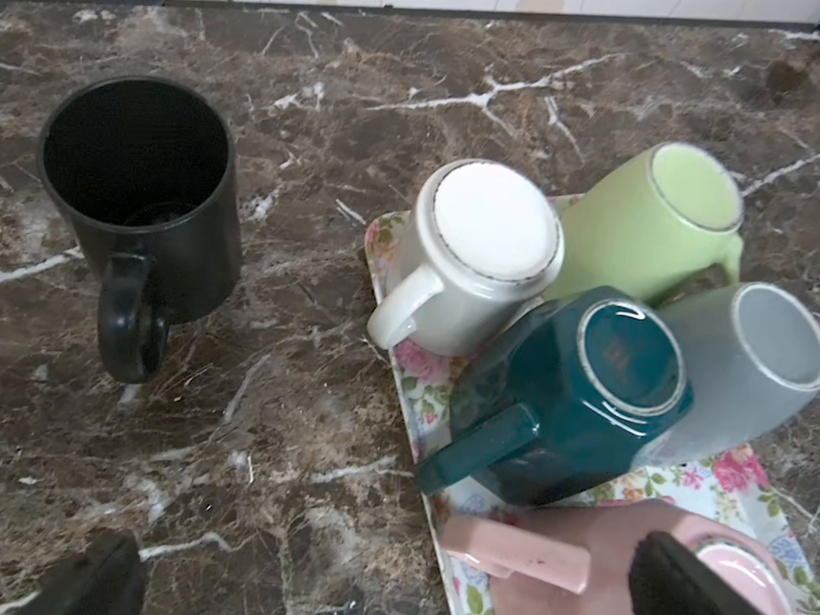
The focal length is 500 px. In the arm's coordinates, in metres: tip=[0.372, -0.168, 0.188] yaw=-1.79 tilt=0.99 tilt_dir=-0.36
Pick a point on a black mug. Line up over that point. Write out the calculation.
Black mug: pixel (139, 197)
Going straight down, the gripper lands at: (304, 579)
Offset right in the picture ≈ -0.110 m
Offset up in the picture ≈ 0.179 m
Picture right, in the arm's axes = (cos(yaw), sin(yaw)) = (cos(-1.79), sin(-1.79)) = (-0.217, -0.976)
Picture up, in the arm's axes = (-sin(yaw), cos(yaw)) = (0.976, -0.217)
Move = offset right × picture right + offset up × picture up = -0.110 × (-0.217, -0.976) + 0.179 × (0.976, -0.217) = (0.199, 0.069) m
New position = tip + move = (0.372, -0.168) + (0.199, 0.069) = (0.571, -0.099) m
Distance to move = √(0.199² + 0.069²) = 0.211 m
Lined up already (within 0.02 m)? 0.211 ≥ 0.02, so no
